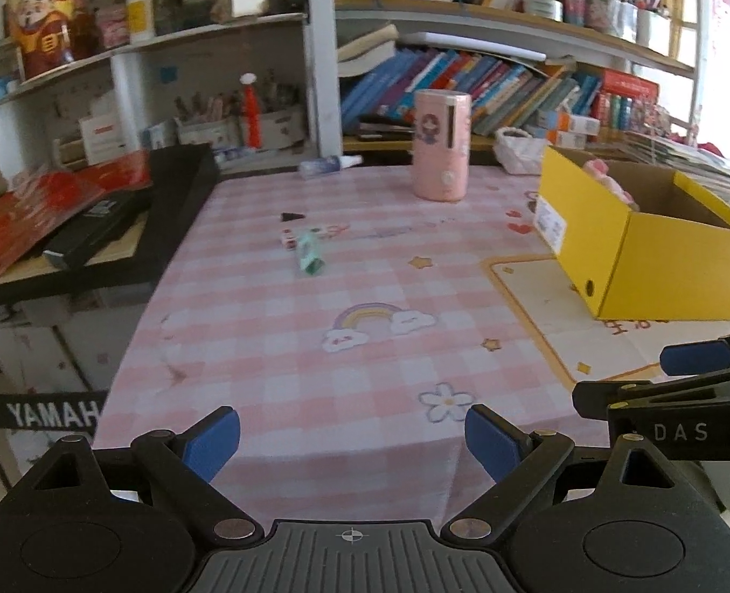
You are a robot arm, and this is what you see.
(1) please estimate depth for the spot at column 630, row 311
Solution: It's roughly 0.345 m from the lens.
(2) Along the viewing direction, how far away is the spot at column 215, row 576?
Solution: That's 0.045 m.
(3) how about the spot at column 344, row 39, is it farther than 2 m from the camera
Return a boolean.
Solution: False
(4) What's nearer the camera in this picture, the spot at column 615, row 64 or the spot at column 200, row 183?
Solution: That's the spot at column 200, row 183.
